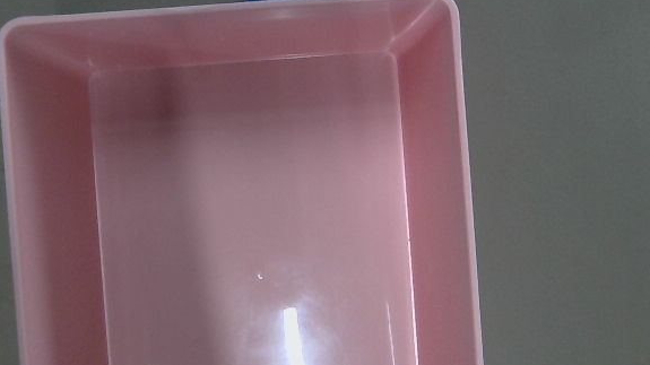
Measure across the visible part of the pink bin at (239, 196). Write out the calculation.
Physical size ≈ 24.5 cm
Edge pixels: (11, 243), (470, 211)
Size in pixels = √((470 − 11)² + (243 − 211)²) = 460 px
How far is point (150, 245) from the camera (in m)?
0.377
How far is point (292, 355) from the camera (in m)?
0.378
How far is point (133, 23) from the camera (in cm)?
28.9
